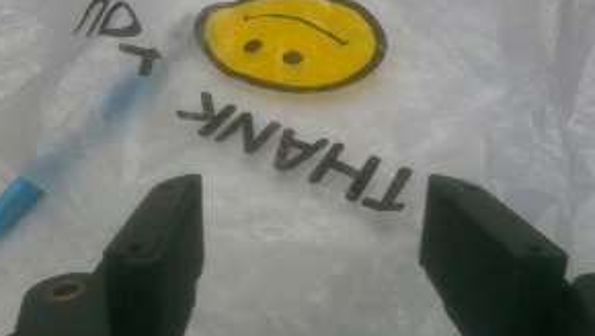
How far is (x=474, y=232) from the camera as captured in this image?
81 mm

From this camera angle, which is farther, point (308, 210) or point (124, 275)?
point (308, 210)

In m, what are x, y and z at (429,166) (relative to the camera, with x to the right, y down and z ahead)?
(0.061, 0.000, 0.212)

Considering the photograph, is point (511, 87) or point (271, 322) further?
point (511, 87)

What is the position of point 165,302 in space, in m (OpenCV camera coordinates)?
(-0.021, 0.021, 0.069)

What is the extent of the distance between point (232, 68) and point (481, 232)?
0.208m

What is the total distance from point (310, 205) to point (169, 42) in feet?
0.511

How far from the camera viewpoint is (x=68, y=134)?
0.232 m

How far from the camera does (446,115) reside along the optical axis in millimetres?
232

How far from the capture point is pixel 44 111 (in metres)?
0.243

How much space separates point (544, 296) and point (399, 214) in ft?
0.411

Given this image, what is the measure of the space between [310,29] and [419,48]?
2.66 inches

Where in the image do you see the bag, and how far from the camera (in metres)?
[454, 115], 0.232 metres

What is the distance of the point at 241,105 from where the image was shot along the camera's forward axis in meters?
0.241

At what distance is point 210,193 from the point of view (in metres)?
0.204

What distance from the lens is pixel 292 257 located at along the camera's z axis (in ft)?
0.603

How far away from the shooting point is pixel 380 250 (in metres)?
0.185

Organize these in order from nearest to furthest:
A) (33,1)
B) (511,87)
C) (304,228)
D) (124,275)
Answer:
1. (124,275)
2. (304,228)
3. (511,87)
4. (33,1)
